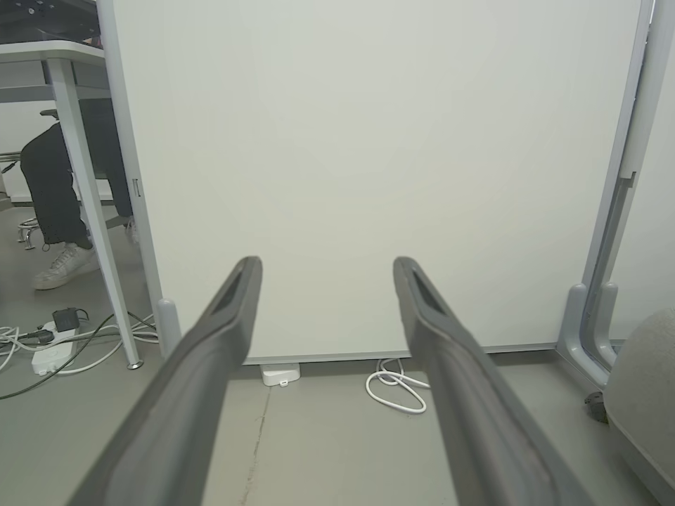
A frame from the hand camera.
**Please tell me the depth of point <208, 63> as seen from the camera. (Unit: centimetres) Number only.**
59.4

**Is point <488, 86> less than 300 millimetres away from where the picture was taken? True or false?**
False.

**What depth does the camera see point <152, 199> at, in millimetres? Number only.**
680

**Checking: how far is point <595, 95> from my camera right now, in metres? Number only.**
0.638

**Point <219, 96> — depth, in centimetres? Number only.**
61.6

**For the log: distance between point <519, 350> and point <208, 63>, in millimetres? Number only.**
936

